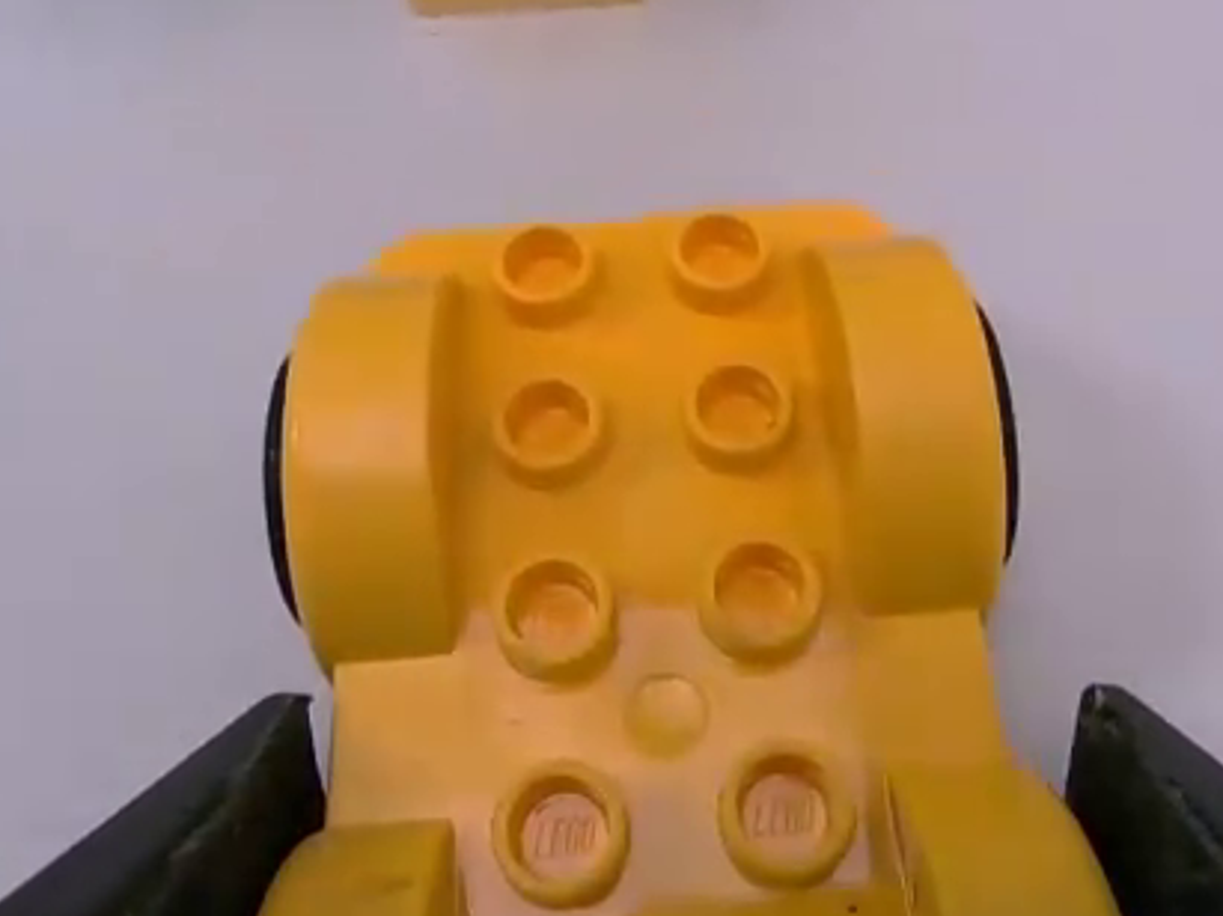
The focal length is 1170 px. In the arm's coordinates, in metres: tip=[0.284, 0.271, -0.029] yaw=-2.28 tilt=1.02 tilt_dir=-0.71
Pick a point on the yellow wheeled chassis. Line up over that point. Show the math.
Yellow wheeled chassis: at (650, 587)
Going straight down, the gripper lands at: (702, 759)
Error right in the image ≈ -0.004 m
Error up in the image ≈ 0.009 m
Image right, in the arm's axes = (cos(yaw), sin(yaw)) = (cos(-2.28), sin(-2.28)) = (-0.651, -0.759)
Image up, in the arm's axes = (-sin(yaw), cos(yaw)) = (0.759, -0.651)
Move = error right × image right + error up × image up = -0.004 × (-0.651, -0.759) + 0.009 × (0.759, -0.651) = (0.009, -0.003) m
Target = tip + move = (0.284, 0.271) + (0.009, -0.003) = (0.293, 0.268) m
Length of the move = √(0.009² + (-0.003)²) = 0.009 m
Lined up to begin with (within 0.02 m)? 0.009 < 0.02, so yes
